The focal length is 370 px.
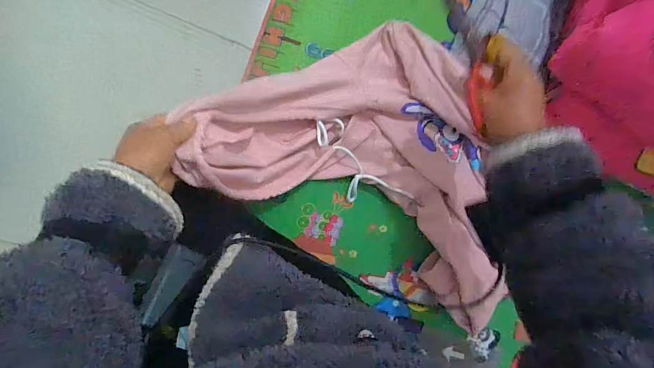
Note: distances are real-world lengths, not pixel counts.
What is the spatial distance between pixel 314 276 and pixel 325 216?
0.133m

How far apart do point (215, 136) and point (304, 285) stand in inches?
7.20

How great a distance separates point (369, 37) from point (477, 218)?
28.4cm

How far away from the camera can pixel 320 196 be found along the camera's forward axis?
0.519 metres

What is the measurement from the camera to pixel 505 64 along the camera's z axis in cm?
35.8

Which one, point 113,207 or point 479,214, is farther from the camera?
point 479,214

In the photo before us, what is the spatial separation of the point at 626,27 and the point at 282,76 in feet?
1.264

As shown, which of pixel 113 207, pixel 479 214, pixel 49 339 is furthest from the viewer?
pixel 479 214

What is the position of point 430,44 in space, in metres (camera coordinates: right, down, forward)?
(0.142, -0.191, 0.504)

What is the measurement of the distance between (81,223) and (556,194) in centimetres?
37.0

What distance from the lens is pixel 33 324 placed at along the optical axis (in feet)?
0.710

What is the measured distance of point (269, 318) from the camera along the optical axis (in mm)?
343

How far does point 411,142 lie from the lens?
53.0 centimetres

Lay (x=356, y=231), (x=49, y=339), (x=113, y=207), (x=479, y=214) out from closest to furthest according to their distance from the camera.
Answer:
(x=49, y=339)
(x=113, y=207)
(x=479, y=214)
(x=356, y=231)

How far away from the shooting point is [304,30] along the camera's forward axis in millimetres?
502

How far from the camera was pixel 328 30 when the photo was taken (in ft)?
1.681

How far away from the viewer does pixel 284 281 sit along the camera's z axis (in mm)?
375

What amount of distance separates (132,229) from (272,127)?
0.239 meters

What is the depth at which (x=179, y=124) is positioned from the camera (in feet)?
1.226

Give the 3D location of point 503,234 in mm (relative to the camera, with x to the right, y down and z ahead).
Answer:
(165, 47, 343)

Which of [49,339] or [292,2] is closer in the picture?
[49,339]

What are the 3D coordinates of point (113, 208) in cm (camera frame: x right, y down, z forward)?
(-16.3, 1.8, 28.0)

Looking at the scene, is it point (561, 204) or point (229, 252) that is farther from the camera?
point (229, 252)
